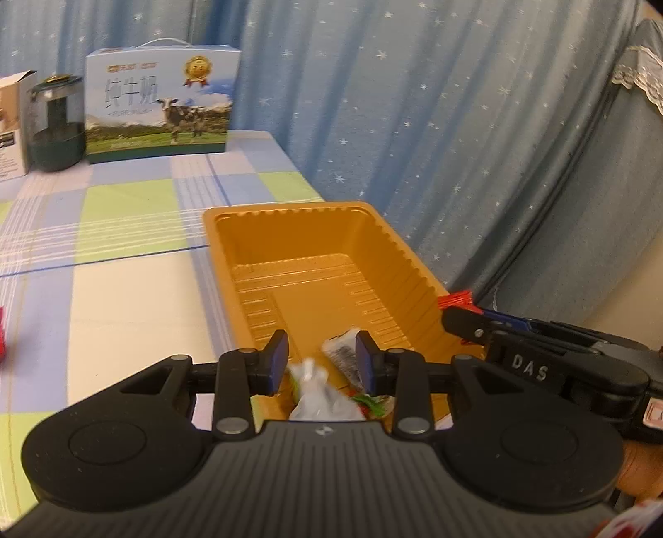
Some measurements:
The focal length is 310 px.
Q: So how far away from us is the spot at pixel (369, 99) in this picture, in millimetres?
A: Approx. 721 mm.
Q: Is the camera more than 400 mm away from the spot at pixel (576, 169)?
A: Yes.
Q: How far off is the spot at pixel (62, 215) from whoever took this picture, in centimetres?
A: Approx. 31.9 cm.
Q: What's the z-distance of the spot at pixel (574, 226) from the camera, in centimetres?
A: Approx. 75.0 cm.
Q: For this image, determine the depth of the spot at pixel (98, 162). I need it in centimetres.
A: Approx. 42.9 cm.
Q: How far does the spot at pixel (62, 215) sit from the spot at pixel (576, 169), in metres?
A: Approx. 1.401 m.
